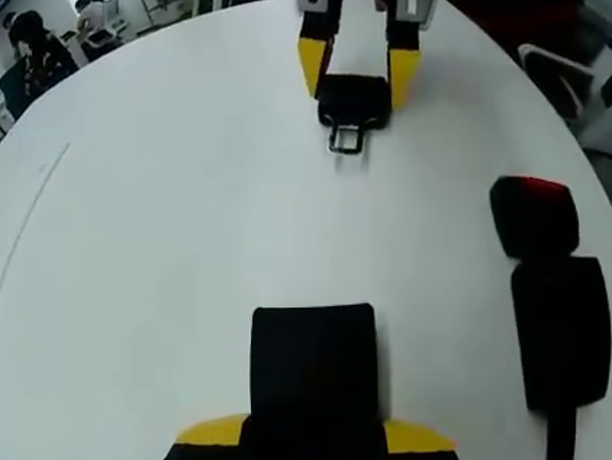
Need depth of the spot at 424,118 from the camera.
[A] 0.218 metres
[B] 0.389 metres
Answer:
[A]
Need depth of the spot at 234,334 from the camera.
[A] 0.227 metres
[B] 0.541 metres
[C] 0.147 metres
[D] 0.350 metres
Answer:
[C]
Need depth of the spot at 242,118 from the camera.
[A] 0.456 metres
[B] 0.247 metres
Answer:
[B]
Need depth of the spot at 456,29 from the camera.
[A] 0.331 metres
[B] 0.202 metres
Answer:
[A]
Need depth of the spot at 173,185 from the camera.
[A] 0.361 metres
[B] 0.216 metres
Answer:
[B]
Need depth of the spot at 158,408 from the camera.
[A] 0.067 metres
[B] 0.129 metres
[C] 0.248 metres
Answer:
[B]
